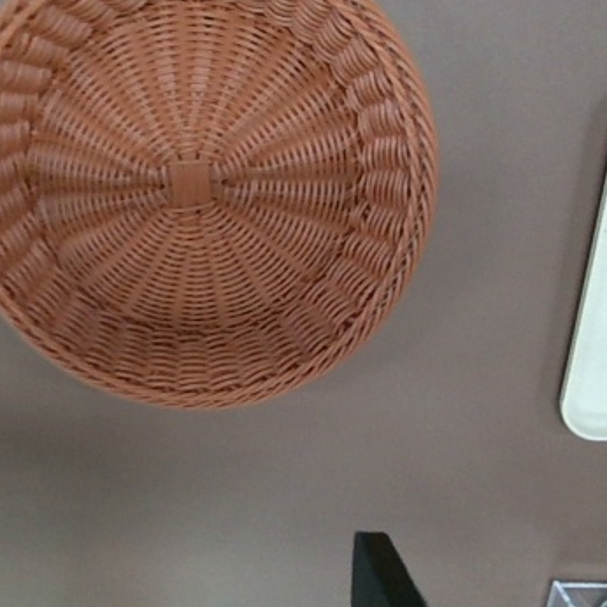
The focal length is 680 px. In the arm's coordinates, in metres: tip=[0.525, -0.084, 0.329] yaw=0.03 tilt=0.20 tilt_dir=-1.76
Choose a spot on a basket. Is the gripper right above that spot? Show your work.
Basket: pixel (193, 146)
Going straight down, the gripper lands at: (207, 232)
Offset right in the picture ≈ -0.007 m
Offset up in the picture ≈ 0.057 m
Picture right, in the arm's axes = (cos(yaw), sin(yaw)) = (cos(0.03), sin(0.03)) = (1.000, 0.030)
Picture up, in the arm's axes = (-sin(yaw), cos(yaw)) = (-0.030, 1.000)
Move = offset right × picture right + offset up × picture up = -0.007 × (1.000, 0.030) + 0.057 × (-0.030, 1.000) = (-0.009, 0.057) m
Goal = tip + move = (0.525, -0.084) + (-0.009, 0.057) = (0.516, -0.027) m
Distance to move = √((-0.009)² + 0.057²) = 0.058 m
Lined up (within 0.02 m)? 0.058 ≥ 0.02, so no
